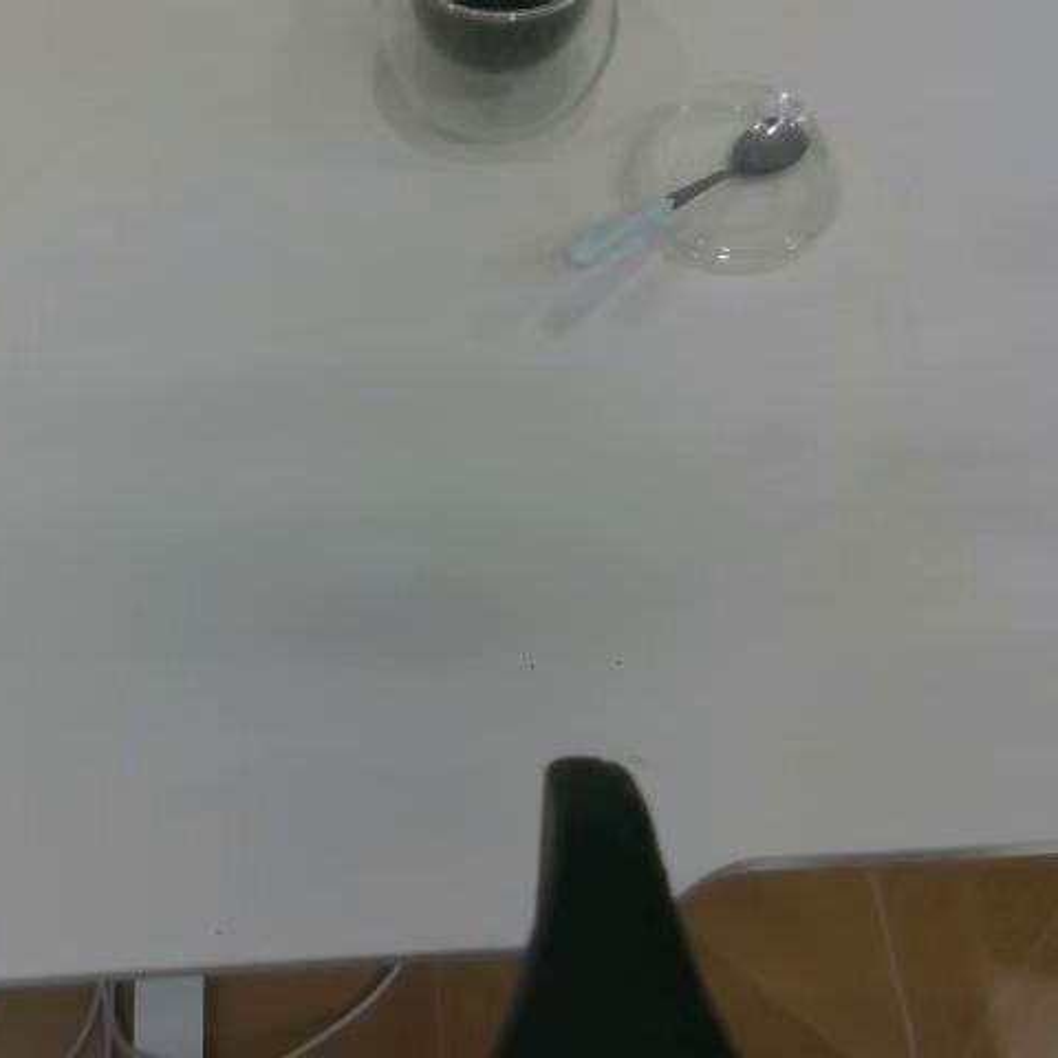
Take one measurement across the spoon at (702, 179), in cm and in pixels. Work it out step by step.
True size ≈ 11.5 cm
Opposite edges: (570, 247), (802, 130)
Apparent size = √((802 − 570)² + (247 − 130)²) = 260 px
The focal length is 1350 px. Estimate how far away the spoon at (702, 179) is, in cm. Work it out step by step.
Distance = focal length × true size ÷ apparent size = 1350 × 11.5 ÷ 260 = 59.7 cm
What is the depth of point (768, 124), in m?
0.585
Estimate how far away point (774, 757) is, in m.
0.469
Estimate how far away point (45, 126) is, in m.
0.599
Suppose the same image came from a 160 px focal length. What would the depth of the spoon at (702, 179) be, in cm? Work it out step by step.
Distance = focal length × true size ÷ apparent size = 160 × 11.5 ÷ 260 = 7.1 cm
